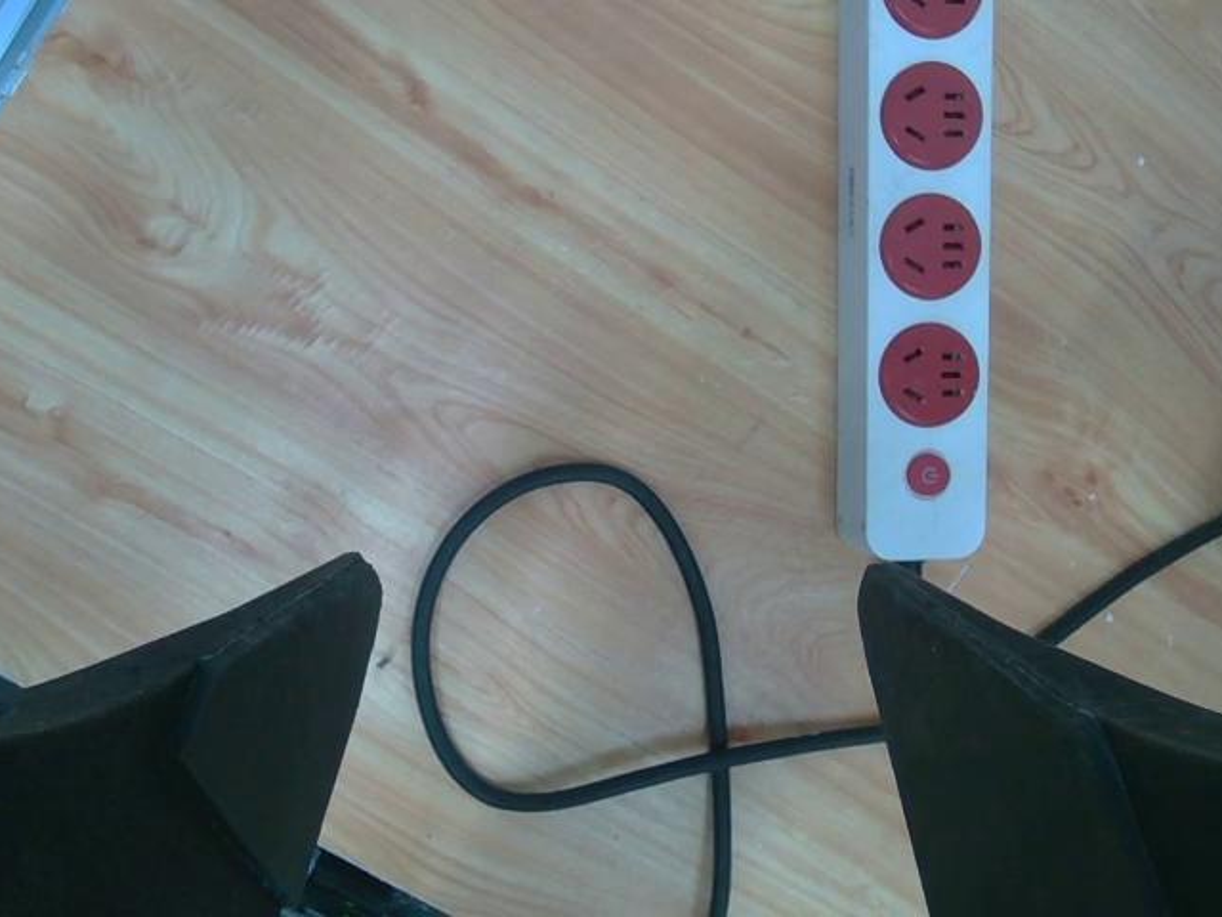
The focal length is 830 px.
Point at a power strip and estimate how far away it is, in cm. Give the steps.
Location: (915, 42)
Edges: (840, 280), (990, 281)
Size in the image = √((990 − 840)² + (281 − 280)²) = 150 px
Real size ≈ 5.2 cm
Distance from the camera = focal length × real size ÷ size in the image = 830 × 5.2 ÷ 150 = 28.8 cm
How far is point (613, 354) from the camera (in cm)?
30.8
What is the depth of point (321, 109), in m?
0.292
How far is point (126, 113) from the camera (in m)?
0.285
